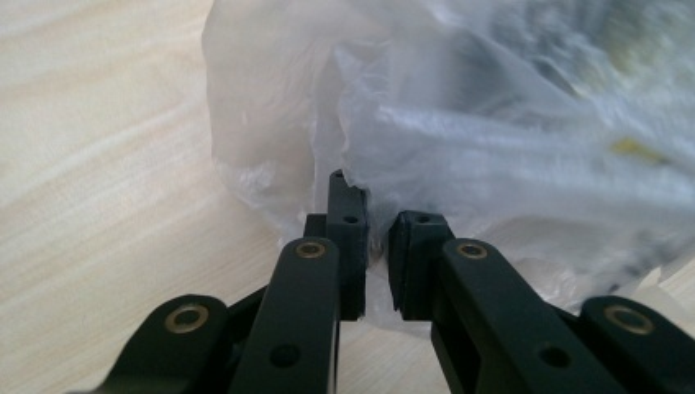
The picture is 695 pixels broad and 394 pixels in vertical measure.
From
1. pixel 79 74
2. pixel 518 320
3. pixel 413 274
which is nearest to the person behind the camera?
pixel 518 320

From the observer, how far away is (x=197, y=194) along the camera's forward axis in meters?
0.150

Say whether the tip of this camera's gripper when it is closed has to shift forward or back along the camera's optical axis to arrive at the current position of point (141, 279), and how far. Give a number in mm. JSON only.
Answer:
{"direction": "forward", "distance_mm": 29}

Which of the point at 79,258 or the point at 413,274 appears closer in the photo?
the point at 413,274

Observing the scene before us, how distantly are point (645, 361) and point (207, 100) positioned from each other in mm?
163

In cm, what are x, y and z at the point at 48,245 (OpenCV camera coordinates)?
(-11.8, 1.9, 13.9)

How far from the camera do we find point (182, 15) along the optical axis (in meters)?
0.163

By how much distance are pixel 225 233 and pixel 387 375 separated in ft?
0.291

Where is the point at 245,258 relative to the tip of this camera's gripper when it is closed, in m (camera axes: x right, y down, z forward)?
(-0.052, 0.023, 0.036)

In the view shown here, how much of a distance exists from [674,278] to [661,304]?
1.5 cm

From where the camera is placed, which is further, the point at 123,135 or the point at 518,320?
the point at 123,135

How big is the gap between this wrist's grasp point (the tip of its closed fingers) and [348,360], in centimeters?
7.3

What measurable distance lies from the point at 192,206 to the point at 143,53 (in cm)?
7.3

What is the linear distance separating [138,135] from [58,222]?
1.81 inches

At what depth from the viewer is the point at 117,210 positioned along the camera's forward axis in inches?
5.68

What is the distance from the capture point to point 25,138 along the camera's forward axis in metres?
0.145

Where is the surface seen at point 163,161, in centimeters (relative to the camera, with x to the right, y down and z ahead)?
(-7.8, -1.5, 15.0)

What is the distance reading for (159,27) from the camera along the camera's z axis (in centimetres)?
16.1

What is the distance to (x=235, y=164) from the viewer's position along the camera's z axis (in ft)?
0.473

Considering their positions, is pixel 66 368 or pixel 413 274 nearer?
pixel 413 274

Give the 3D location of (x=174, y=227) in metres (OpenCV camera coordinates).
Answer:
(-0.071, 0.012, 0.146)

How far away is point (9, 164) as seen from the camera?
0.468 feet

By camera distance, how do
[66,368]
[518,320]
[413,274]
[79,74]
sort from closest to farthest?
[518,320], [413,274], [66,368], [79,74]

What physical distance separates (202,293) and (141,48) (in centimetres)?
11.1

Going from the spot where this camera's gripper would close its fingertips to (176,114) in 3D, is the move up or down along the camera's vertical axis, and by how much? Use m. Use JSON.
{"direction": "up", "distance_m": 0.038}

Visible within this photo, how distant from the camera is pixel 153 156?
150 mm

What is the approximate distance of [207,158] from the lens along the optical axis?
0.153 meters
